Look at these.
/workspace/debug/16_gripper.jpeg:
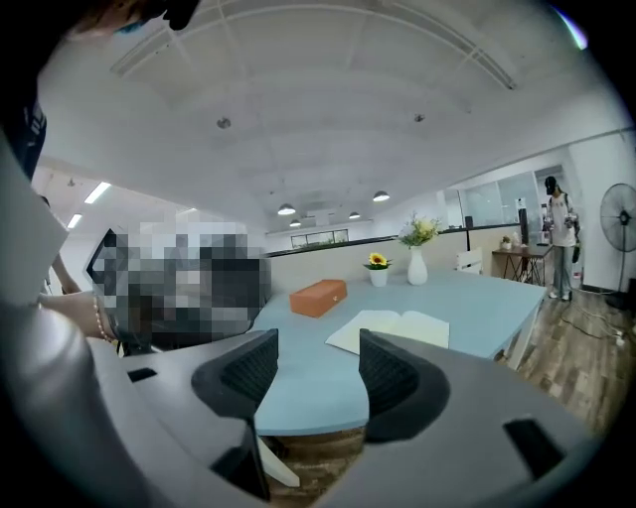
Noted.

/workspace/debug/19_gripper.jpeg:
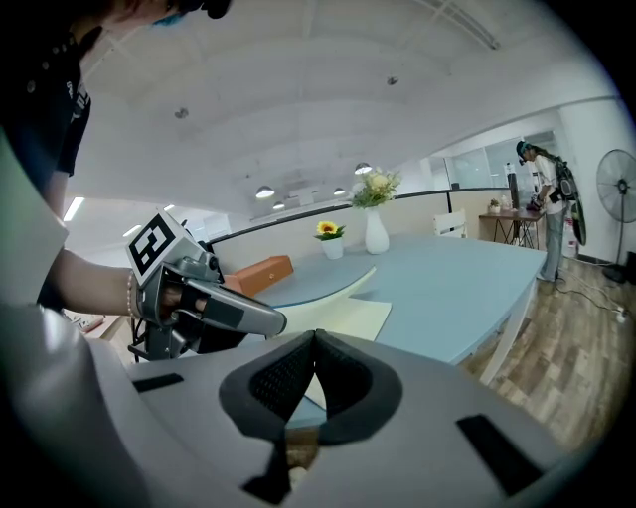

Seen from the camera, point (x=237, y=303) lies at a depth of 0.12 meters.
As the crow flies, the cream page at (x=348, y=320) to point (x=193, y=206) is 4.38 meters.
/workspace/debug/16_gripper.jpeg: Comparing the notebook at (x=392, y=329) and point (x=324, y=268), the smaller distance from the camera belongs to the notebook at (x=392, y=329).
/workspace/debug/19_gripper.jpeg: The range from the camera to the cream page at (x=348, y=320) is 0.24 meters.
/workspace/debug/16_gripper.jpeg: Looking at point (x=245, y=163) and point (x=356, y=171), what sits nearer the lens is point (x=245, y=163).
